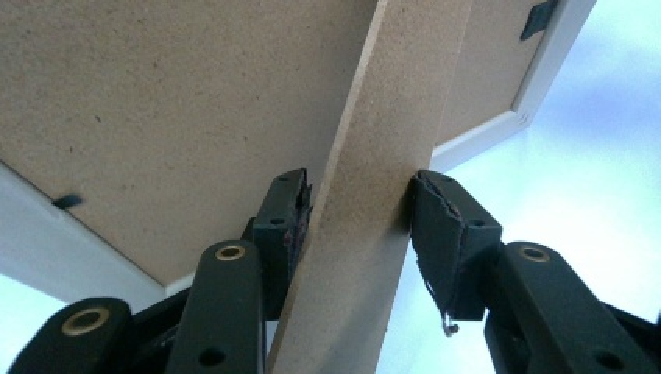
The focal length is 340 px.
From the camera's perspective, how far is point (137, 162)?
0.426 feet

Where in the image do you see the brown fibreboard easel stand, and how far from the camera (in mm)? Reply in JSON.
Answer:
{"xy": [367, 194], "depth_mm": 84}

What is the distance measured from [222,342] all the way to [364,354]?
0.181ft

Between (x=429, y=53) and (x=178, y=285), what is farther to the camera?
(x=178, y=285)

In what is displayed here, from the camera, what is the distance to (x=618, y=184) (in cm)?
20.3

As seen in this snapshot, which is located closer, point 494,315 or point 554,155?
point 494,315

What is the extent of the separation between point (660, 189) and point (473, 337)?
150 millimetres

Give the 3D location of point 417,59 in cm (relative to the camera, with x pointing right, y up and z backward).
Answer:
(2.4, 3.5, -9.2)

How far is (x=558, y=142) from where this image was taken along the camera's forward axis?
0.723 feet

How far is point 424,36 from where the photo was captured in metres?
0.093

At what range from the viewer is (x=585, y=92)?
0.790ft

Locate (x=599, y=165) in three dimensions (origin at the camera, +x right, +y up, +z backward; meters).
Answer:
(0.168, 0.013, -0.210)

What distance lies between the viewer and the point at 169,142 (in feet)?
0.428

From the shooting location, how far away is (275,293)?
3.04 inches

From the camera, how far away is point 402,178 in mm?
94

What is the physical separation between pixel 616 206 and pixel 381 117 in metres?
0.192

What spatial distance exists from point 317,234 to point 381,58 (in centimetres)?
4.5

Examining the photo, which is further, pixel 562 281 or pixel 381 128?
pixel 381 128
